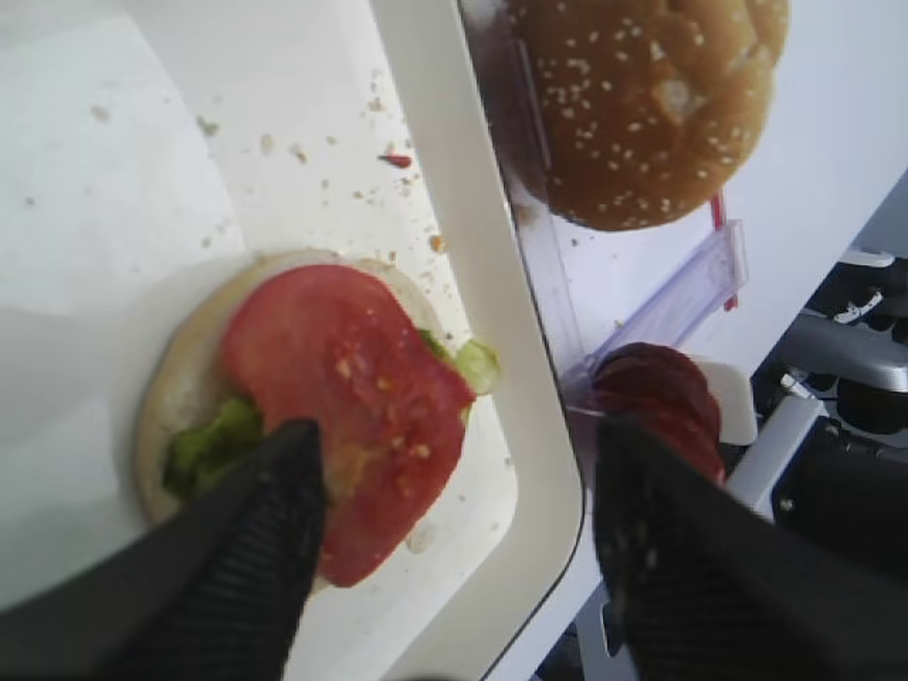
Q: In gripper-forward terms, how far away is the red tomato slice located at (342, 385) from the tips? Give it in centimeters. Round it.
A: Around 4cm forward.
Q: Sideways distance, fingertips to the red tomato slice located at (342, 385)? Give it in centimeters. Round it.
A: 3cm left, approximately.
